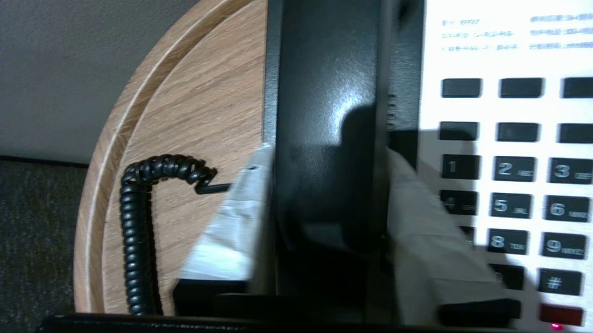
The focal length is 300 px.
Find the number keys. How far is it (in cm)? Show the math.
Location: (510, 206)
Edges: (491, 204), (530, 206)
Span in pixels = sqrt((530 - 491)**2 + (206 - 204)**2) = 39 px
Actual span ~ 1.5 cm
Depth = focal length * actual span / span in pixels = 300 * 1.5 / 39 = 11.5 cm
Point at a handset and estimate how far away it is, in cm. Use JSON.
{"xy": [329, 101], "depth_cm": 9.2}
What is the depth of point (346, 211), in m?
0.09
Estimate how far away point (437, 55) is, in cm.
12.3
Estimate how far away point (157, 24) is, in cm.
33.1
